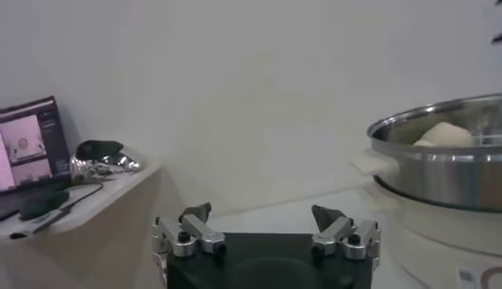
For the cream-white handle at (x=373, y=163), the width is 0.060m.
In camera coordinates, the cream-white handle at (x=373, y=163) has a depth of 0.354m.
